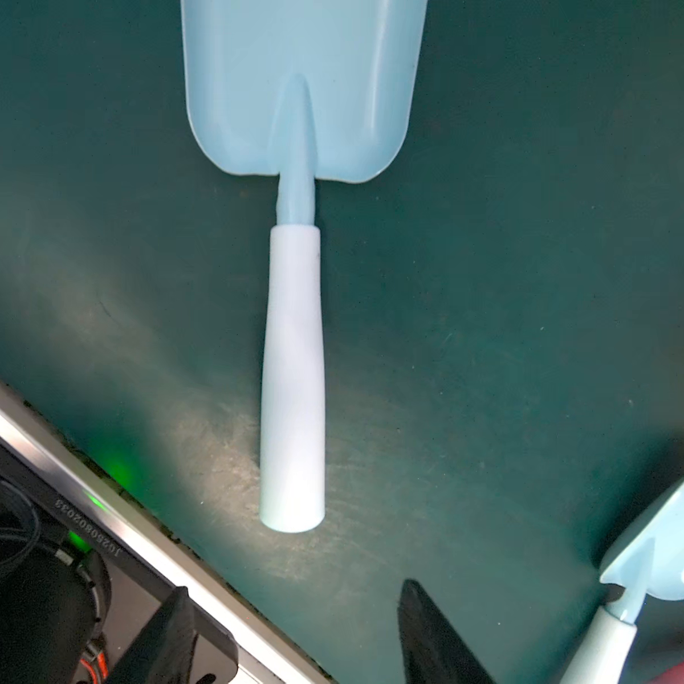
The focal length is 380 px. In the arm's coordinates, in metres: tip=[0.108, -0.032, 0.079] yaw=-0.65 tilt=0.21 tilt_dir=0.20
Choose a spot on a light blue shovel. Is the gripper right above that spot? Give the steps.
Light blue shovel: pixel (292, 379)
Where the gripper would land: (283, 483)
Error right in the picture ≈ 0.004 m
Error up in the picture ≈ 0.033 m
Picture right, in the arm's axes = (cos(yaw), sin(yaw)) = (cos(-0.65), sin(-0.65)) = (0.796, -0.605)
Picture up, in the arm's axes = (-sin(yaw), cos(yaw)) = (0.605, 0.796)
Move = error right · picture right + error up · picture up = 0.004 · (0.796, -0.605) + 0.033 · (0.605, 0.796) = (0.023, 0.024) m
Goal = tip + move = (0.108, -0.032) + (0.023, 0.024) = (0.131, -0.008) m
Length of the move = √(0.023² + 0.024²) = 0.033 m
Lined up (within 0.02 m)? 0.033 ≥ 0.02, so no
